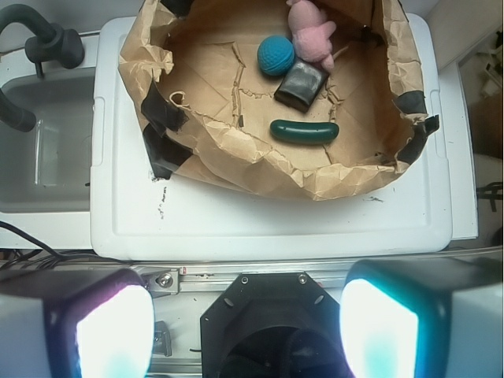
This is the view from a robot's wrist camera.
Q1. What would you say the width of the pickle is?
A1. about 0.9 inches

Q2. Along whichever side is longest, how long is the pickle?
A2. about 2.8 inches

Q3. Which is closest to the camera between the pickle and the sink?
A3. the pickle

